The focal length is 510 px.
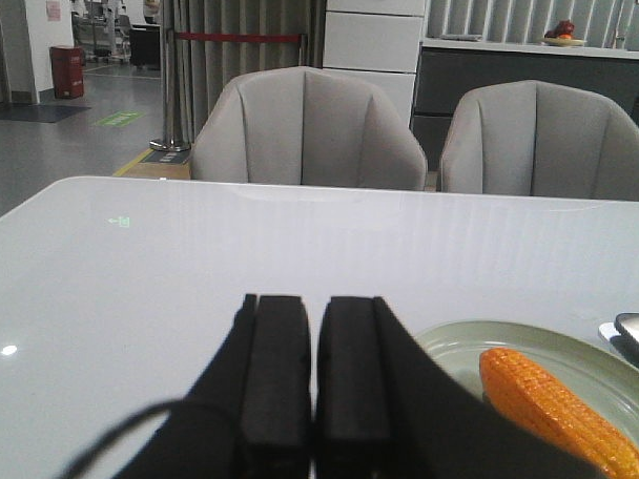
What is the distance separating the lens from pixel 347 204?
0.811m

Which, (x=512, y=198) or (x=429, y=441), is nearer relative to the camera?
(x=429, y=441)

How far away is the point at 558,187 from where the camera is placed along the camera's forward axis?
3.889ft

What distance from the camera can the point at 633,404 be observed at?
38.3 cm

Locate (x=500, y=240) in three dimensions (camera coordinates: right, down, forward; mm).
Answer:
(246, 0, 706)

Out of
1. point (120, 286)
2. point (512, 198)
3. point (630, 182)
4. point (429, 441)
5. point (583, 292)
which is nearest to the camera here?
point (429, 441)

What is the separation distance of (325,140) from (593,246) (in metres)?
0.607

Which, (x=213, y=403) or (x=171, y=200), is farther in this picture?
(x=171, y=200)

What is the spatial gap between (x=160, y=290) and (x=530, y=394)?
1.166 ft

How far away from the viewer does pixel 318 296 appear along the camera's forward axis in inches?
21.05

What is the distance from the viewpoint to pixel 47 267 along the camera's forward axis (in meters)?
0.561

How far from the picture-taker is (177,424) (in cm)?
7.2

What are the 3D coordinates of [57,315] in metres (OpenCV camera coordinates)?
(-0.239, 0.069, 0.476)

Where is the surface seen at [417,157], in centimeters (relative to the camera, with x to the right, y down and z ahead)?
(20.5, -17.2, 106.9)

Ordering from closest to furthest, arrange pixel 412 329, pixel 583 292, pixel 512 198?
1. pixel 412 329
2. pixel 583 292
3. pixel 512 198

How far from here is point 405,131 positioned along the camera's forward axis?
1.092 m

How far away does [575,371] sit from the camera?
0.422 m

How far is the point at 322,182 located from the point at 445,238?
50.0 cm

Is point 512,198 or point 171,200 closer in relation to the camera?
point 171,200

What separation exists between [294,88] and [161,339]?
0.807 meters

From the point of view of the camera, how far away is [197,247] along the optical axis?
631 mm

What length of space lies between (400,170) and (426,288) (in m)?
0.552

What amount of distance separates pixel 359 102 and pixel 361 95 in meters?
0.018
